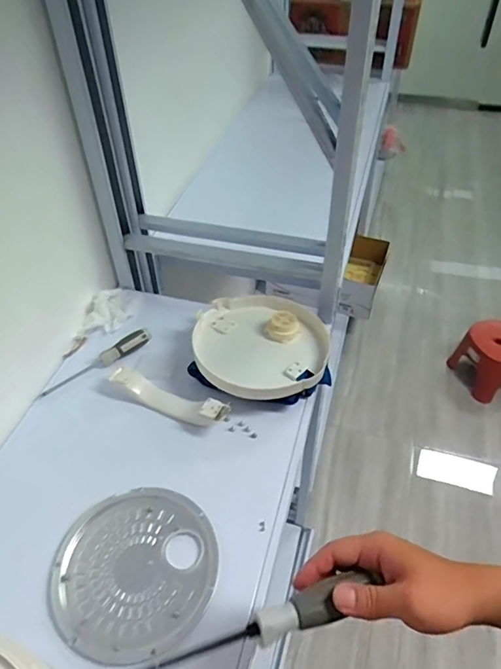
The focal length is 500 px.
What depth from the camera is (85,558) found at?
1.945 ft

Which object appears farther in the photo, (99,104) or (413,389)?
(413,389)

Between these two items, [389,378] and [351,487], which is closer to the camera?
[351,487]

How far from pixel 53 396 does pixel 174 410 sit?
19.2cm

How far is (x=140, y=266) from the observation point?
96.3 cm

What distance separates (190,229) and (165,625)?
637 mm

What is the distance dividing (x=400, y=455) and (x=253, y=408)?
1.248 metres

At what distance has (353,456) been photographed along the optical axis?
179.2 cm

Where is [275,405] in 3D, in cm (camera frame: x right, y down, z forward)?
(3.7, 10.4, 73.2)

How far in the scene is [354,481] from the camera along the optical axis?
1.737 meters

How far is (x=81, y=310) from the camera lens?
0.865m

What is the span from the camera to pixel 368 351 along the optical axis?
2.126 m

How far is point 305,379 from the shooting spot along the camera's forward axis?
2.343ft

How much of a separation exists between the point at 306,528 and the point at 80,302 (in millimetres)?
995

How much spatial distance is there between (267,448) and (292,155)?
23.17 inches

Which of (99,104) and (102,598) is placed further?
(99,104)

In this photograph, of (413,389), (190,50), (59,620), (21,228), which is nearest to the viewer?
(59,620)

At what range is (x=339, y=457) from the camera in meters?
1.780

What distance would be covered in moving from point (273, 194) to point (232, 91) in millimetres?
225

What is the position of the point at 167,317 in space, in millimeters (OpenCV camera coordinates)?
(-152, -30, 910)

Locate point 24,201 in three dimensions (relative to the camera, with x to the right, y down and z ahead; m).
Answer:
(-0.353, -0.208, 0.781)

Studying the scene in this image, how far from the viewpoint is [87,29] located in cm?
67.7

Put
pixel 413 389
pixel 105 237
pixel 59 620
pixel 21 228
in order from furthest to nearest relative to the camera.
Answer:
pixel 413 389 → pixel 105 237 → pixel 21 228 → pixel 59 620
